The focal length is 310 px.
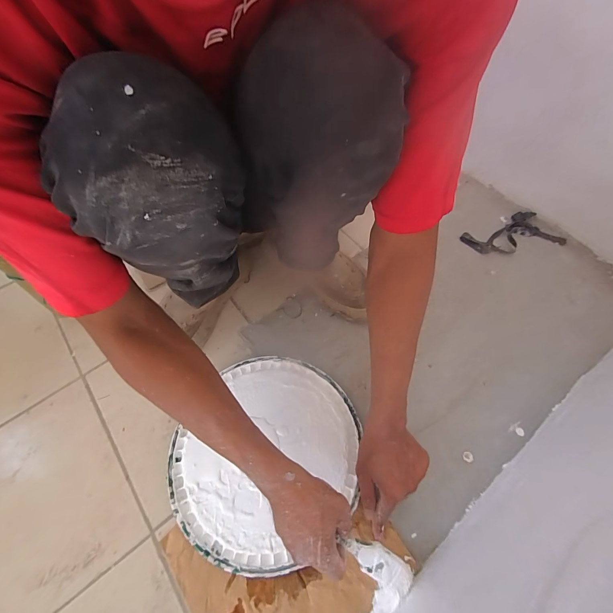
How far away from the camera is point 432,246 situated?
371mm

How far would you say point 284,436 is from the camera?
0.502m

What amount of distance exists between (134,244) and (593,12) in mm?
798

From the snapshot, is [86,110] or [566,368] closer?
[86,110]

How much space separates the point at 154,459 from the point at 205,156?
50.4 centimetres

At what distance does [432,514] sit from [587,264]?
0.657 metres

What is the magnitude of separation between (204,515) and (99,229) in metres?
0.437

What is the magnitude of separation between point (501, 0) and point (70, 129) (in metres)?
0.278

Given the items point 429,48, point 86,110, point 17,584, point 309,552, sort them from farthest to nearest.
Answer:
1. point 17,584
2. point 309,552
3. point 429,48
4. point 86,110

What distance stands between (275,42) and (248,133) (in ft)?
0.174

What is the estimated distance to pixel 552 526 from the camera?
318 mm

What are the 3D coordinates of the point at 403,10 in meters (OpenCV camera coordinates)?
(0.062, -0.189, 0.201)

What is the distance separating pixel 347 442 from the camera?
498 millimetres

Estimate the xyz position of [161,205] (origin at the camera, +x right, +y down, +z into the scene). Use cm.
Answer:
(-8.8, -6.1, 19.1)

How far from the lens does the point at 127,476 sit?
50.2cm

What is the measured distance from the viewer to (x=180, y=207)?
0.199m

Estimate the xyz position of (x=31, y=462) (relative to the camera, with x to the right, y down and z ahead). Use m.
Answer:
(-0.451, 0.257, 0.517)

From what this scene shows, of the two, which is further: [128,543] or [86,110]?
[128,543]

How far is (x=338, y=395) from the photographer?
1.758ft

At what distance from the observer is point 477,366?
58.8 cm

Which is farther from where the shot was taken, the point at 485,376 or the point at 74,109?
the point at 485,376

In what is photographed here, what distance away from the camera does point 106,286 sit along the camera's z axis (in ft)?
0.898

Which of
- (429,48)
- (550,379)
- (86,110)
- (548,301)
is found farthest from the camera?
(548,301)
